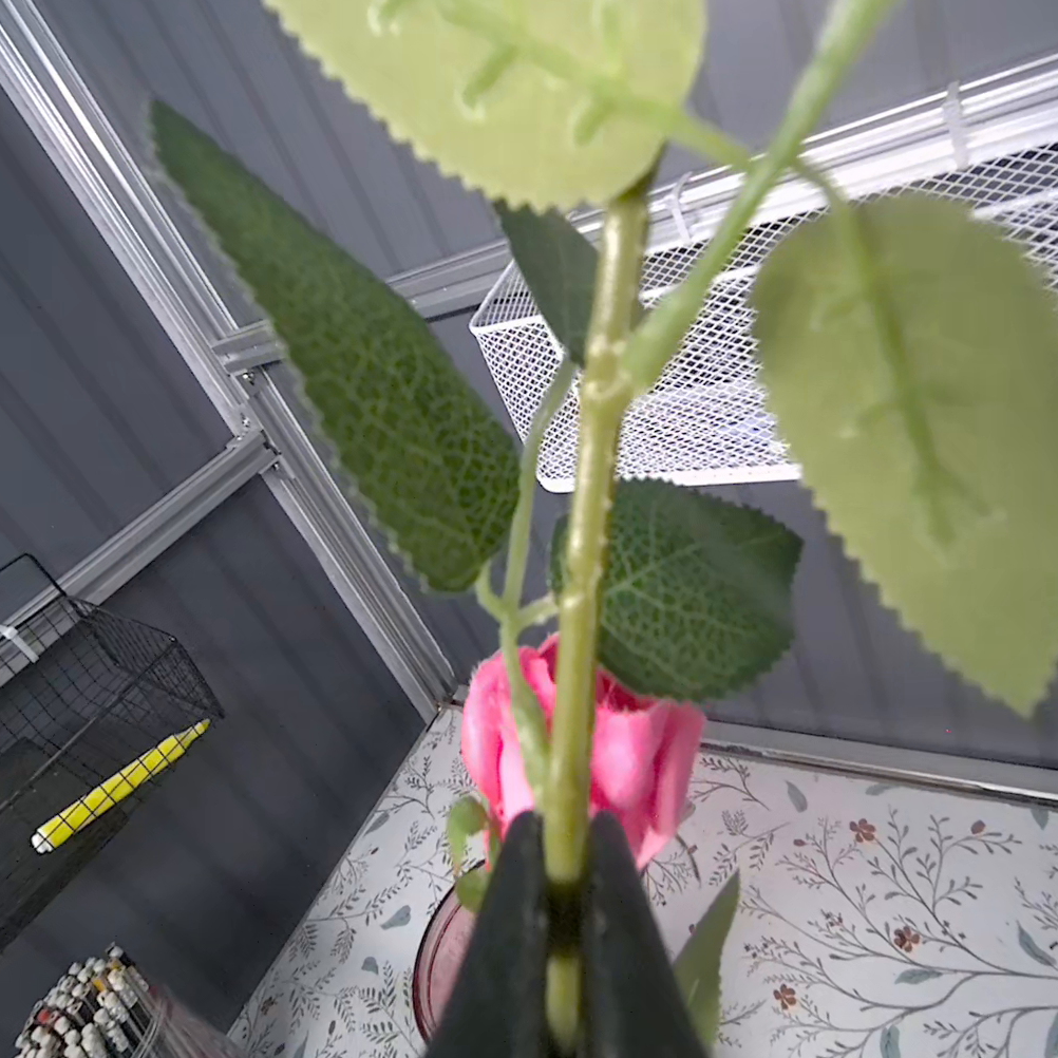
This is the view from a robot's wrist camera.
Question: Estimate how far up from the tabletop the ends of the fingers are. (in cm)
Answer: 46.5 cm

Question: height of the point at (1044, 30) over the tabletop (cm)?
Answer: 47.5 cm

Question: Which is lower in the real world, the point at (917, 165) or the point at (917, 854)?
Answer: The point at (917, 854)

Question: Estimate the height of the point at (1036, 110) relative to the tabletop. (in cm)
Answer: 45.1 cm

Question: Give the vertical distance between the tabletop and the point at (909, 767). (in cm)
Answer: 0.0 cm

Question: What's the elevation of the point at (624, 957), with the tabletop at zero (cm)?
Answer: 48.2 cm

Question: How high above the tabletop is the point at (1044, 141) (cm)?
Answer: 43.9 cm

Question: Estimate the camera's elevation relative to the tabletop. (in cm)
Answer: 54.7 cm

